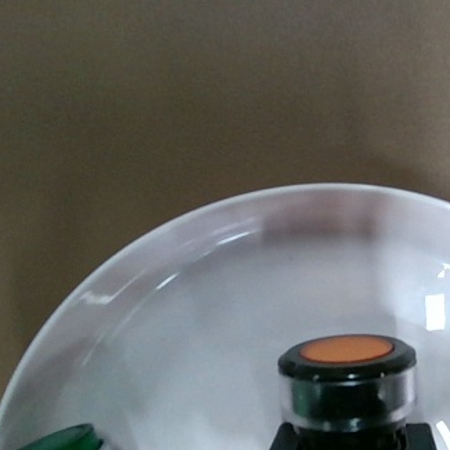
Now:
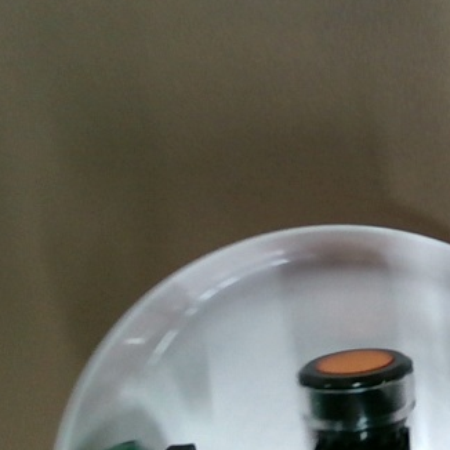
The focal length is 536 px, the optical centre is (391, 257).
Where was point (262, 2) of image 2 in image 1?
out of view
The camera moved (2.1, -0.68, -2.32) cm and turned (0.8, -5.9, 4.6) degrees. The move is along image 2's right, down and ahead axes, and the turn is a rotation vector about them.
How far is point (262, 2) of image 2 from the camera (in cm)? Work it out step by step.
Same point in image 1: out of view, so can't triangulate
Depth ~ 16.6 cm
